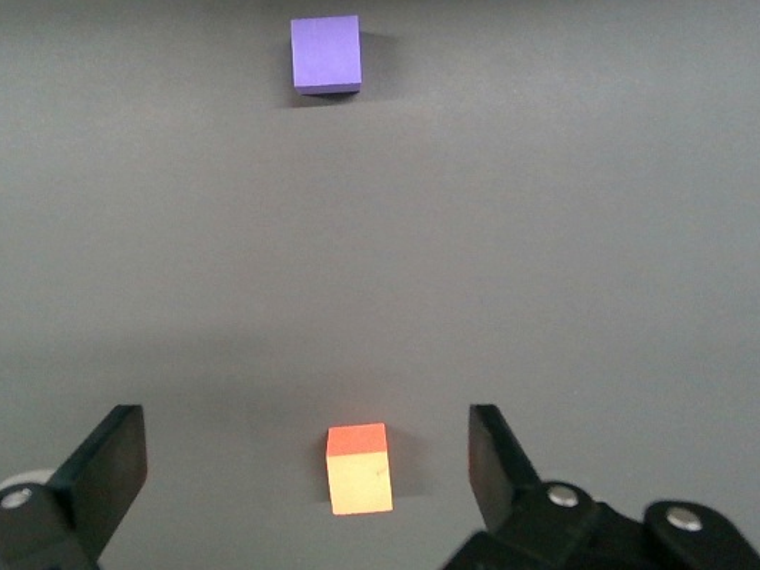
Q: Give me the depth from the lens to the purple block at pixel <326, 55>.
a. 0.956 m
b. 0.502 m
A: b.
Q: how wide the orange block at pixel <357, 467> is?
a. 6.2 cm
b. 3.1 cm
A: a.
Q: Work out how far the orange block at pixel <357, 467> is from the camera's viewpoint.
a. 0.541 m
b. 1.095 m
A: a.
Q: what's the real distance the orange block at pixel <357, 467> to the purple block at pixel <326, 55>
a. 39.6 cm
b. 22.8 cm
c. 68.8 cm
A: a.
